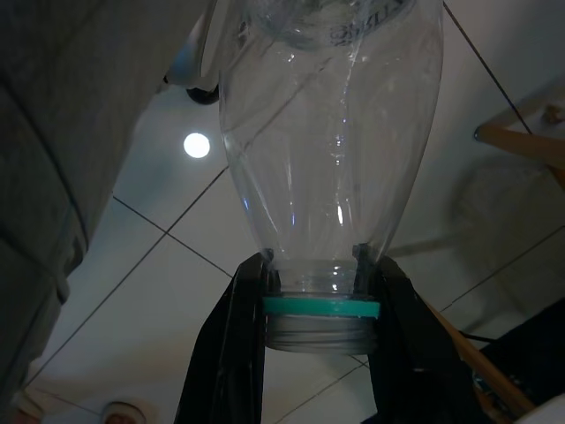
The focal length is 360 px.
**Now find how far the surface at (386, 275) is from the surface at (296, 342).**
1.1 inches

**Given 1.8 inches, is the surface at (386, 275) nearer the camera than that? Reply YES or NO.**
NO

**The surface at (271, 274) or the surface at (120, 397): which one is farther away from the camera?**
the surface at (120, 397)

